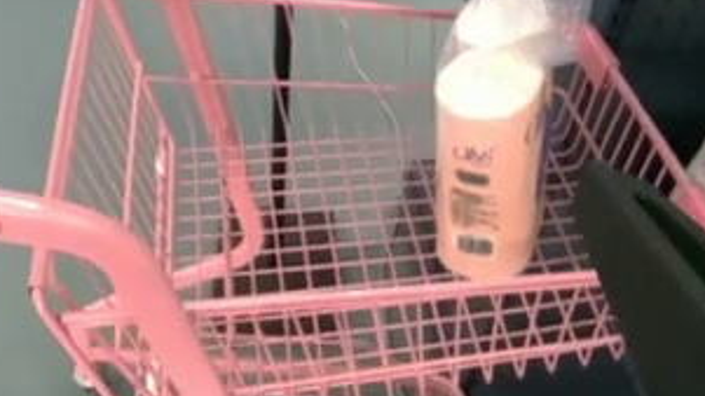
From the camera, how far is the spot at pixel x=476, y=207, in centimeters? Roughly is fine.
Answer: 61
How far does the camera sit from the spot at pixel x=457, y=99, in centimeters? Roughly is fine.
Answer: 56
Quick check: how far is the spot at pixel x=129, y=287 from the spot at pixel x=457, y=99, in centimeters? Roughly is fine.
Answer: 27
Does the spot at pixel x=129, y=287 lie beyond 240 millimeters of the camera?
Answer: yes
